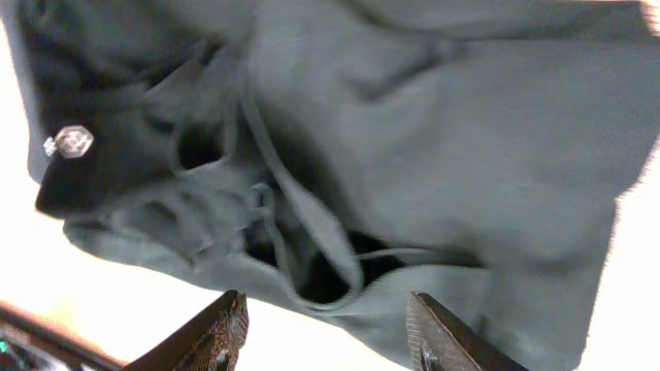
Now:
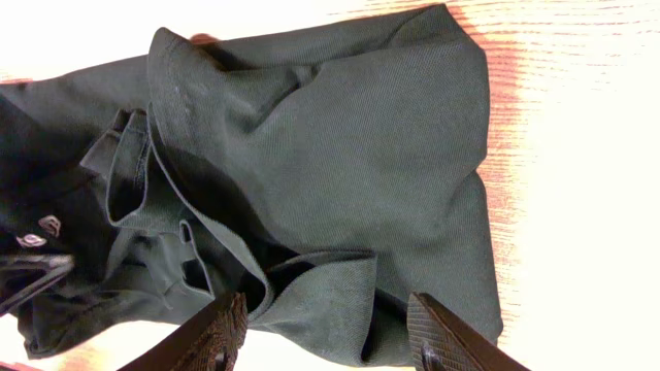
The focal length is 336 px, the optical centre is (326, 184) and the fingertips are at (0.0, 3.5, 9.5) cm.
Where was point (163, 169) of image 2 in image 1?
[249, 122]
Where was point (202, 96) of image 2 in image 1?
[318, 47]
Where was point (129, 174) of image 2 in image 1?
[202, 121]
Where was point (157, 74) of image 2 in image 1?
[275, 9]
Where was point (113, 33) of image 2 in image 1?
out of view
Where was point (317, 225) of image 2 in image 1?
[421, 219]
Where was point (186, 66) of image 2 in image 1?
[313, 10]
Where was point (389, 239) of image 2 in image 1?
[503, 250]
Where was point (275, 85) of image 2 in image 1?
[409, 54]
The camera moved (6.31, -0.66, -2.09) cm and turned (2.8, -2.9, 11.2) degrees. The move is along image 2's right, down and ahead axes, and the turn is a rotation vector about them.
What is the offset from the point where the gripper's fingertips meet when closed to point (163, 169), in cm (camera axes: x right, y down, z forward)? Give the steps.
Same point in image 1: (249, 122)
Lens distortion: small
Without the rotation = (249, 122) rotated by (-2.8, 2.9, -11.2) degrees = (258, 153)
Disparity in x = 258 - 163 = 95 px
Pixels from centre = 258 - 326 = -68 px
Depth = (focal length * move right - pixels from centre * move ahead) / disparity = (336 * 6.31 - (-68) * (-2.09)) / 95 = (2120.16 - 142.12) / 95 = 1978.04 / 95 = 20.8 cm
Right of the camera = (x - centre x) * depth / focal length = (163 - 326) * 20.8 / 336 = -10.1 cm
Down from the camera = (y - centre y) * depth / focal length = (169 - 184) * 20.8 / 336 = -0.9 cm
Offset = (right, down, depth) - fingertips = (-10.1, -0.9, 20.8) - (0.0, 3.5, 9.5) = (-10.1, -4.4, 11.3) cm
Is that point where the fingertips would close? no
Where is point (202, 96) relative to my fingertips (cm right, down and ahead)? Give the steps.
Same point in image 1: (318, 47)
Lens distortion: small
Without the rotation = (318, 47) rotated by (-2.8, 2.9, -11.2) degrees = (311, 68)
Disparity in x = 311 - 202 = 109 px
Pixels from centre = 311 - 326 = -15 px
Depth = (focal length * move right - pixels from centre * move ahead) / disparity = (336 * 6.31 - (-15) * (-2.09)) / 109 = (2120.16 - 31.35) / 109 = 2088.81 / 109 = 19.2 cm
Right of the camera = (x - centre x) * depth / focal length = (202 - 326) * 19.2 / 336 = -7.1 cm
Down from the camera = (y - centre y) * depth / focal length = (96 - 184) * 19.2 / 336 = -5.0 cm
Offset = (right, down, depth) - fingertips = (-7.1, -5.0, 19.2) - (0.0, 3.5, 9.5) = (-7.1, -8.5, 9.7) cm
Is that point where the fingertips would close? no
